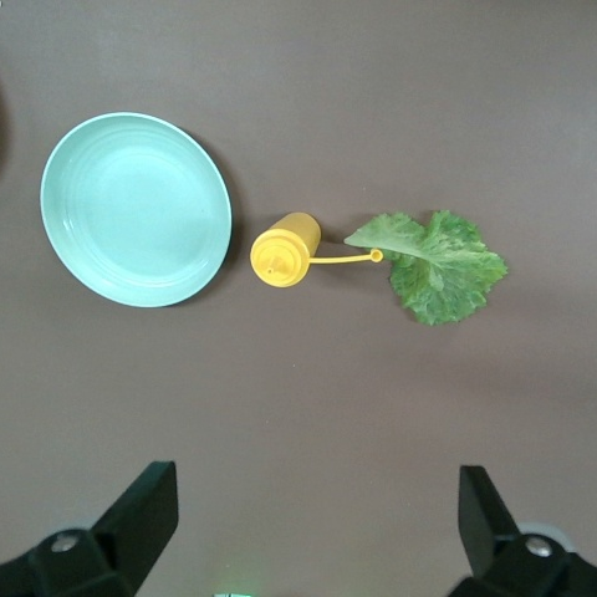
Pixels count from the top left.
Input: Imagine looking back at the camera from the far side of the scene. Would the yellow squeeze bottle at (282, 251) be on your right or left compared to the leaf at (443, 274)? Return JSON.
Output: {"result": "right"}
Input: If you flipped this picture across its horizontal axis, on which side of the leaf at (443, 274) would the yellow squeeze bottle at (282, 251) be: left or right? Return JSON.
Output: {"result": "left"}
